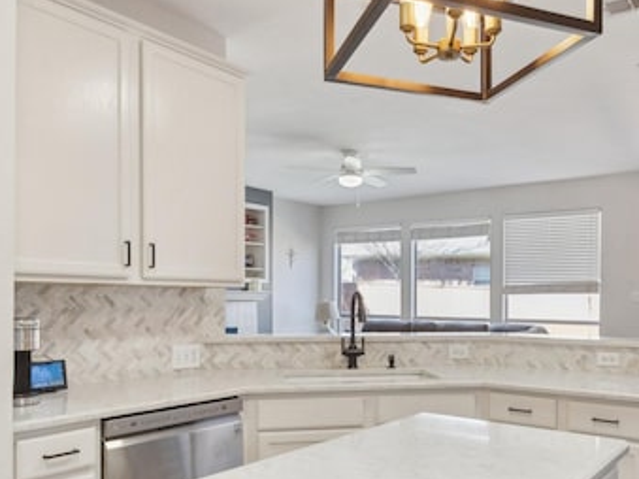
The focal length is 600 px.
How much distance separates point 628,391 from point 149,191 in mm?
2268

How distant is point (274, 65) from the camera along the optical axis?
12.4 ft

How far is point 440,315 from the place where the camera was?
7855 millimetres

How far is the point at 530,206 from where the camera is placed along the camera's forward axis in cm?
701

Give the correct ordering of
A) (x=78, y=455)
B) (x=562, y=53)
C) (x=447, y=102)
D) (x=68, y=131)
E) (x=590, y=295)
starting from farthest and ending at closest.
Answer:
1. (x=590, y=295)
2. (x=447, y=102)
3. (x=68, y=131)
4. (x=78, y=455)
5. (x=562, y=53)

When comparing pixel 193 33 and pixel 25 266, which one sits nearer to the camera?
pixel 25 266

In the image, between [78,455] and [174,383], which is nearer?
[78,455]

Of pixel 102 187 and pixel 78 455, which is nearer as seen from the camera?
pixel 78 455

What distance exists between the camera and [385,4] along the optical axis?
1.12m

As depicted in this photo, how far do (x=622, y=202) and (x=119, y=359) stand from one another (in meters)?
5.44

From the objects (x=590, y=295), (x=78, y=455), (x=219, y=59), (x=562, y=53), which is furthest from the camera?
(x=590, y=295)

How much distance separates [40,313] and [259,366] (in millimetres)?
1113

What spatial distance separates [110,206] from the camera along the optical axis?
2661 mm

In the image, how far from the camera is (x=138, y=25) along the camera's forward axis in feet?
9.11

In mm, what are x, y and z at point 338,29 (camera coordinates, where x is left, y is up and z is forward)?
(-116, 1074, 3212)

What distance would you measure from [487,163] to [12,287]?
4.90 meters

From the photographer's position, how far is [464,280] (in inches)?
302

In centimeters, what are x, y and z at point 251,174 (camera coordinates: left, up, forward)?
(73, 72, 707)

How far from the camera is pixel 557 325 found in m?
6.73

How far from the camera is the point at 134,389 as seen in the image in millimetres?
2641

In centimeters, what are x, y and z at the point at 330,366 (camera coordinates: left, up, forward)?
(-7, -73, 339)

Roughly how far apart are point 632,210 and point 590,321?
1.32 meters

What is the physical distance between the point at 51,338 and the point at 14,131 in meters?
1.07
